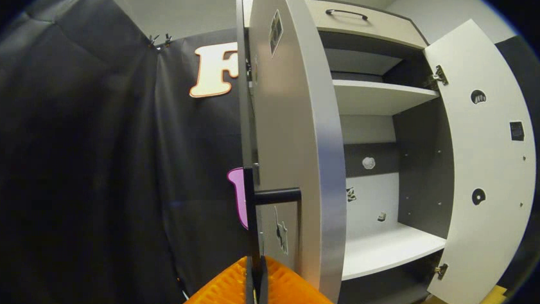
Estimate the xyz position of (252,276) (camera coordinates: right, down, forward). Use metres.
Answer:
(-0.009, 0.086, 0.103)

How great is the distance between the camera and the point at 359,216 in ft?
2.088

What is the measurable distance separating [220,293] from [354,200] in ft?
2.138

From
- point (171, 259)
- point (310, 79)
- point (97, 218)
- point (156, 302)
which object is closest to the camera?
point (310, 79)

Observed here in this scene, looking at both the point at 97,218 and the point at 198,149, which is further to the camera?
the point at 198,149

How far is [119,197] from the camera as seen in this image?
19.34 inches

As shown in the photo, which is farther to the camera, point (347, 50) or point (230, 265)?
point (230, 265)

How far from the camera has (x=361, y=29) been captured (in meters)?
0.377

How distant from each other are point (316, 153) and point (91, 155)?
0.559 metres

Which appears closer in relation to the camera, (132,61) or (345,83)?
(345,83)

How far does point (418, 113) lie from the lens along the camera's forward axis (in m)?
0.502

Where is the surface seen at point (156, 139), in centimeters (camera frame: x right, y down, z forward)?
(-46.6, -6.5, 75.4)

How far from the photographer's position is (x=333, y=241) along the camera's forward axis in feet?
0.347

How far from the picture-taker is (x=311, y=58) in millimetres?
120

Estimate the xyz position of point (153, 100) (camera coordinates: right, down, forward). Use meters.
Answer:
(-0.498, -0.263, 0.761)

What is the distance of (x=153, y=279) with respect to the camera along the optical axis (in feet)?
1.749

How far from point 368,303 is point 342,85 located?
70.6cm

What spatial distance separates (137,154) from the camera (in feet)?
2.067

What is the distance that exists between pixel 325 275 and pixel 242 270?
0.173 feet

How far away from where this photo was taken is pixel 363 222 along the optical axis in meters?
0.634

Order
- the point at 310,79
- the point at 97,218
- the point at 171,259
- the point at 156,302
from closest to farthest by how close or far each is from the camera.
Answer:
the point at 310,79 → the point at 97,218 → the point at 156,302 → the point at 171,259

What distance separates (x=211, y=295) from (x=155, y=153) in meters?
0.816

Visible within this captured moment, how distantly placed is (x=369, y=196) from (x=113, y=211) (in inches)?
32.54
